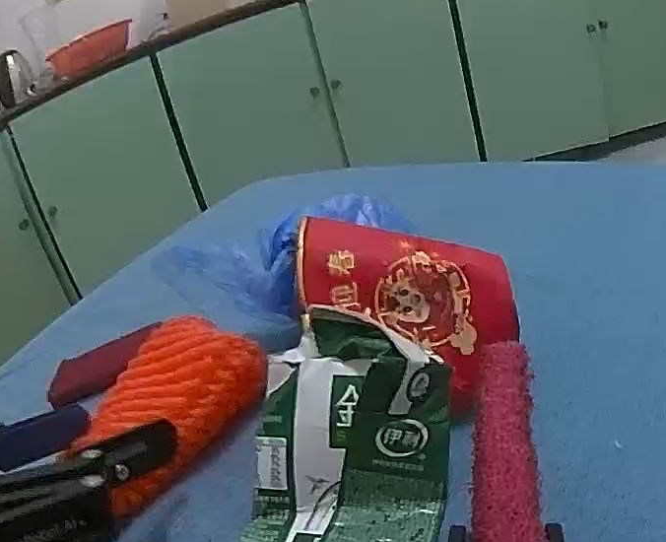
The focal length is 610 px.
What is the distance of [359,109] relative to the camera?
176.1 cm

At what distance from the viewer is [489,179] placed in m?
0.460

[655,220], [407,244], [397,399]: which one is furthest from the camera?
[655,220]

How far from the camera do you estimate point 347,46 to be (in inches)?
66.40

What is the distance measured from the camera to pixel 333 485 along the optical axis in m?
0.200

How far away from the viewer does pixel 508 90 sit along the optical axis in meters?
1.824

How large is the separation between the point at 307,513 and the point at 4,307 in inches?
68.72

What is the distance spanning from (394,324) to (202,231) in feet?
1.285

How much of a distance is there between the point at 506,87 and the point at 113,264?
1291 millimetres

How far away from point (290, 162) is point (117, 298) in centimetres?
130.4

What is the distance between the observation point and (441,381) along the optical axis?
7.49 inches

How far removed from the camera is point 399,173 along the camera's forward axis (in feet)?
1.770

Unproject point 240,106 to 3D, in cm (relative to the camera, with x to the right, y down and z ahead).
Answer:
(-27.9, -46.7, 168.2)

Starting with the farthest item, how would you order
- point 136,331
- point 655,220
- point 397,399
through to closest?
point 136,331 > point 655,220 > point 397,399

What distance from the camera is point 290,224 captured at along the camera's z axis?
1.001ft

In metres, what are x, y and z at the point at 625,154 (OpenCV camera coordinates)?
(0.976, -0.438, 1.903)

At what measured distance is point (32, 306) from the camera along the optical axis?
5.416 feet

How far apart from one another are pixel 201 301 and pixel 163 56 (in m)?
1.364

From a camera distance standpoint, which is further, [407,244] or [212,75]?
[212,75]

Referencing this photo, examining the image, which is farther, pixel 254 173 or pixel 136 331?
pixel 254 173

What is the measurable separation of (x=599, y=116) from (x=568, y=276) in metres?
1.877

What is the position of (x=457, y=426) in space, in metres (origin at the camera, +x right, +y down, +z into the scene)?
(0.048, 0.060, 0.225)
